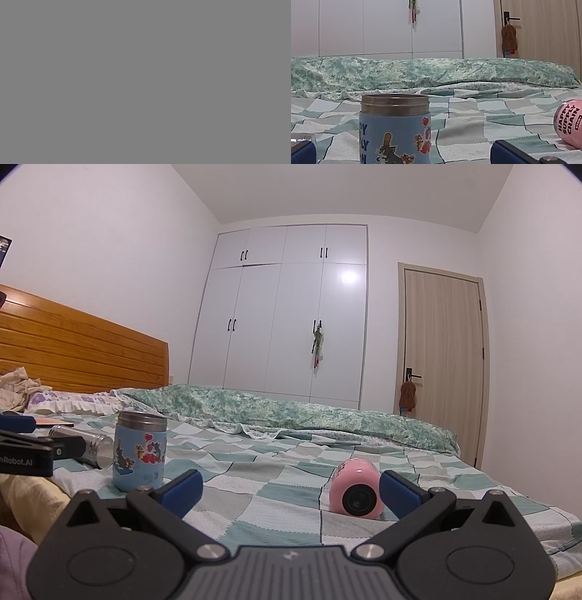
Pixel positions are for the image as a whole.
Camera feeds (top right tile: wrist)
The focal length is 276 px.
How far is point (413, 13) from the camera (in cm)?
232.2
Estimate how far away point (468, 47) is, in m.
2.290
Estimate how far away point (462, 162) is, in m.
0.376
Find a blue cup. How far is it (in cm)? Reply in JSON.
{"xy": [394, 145], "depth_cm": 26.8}
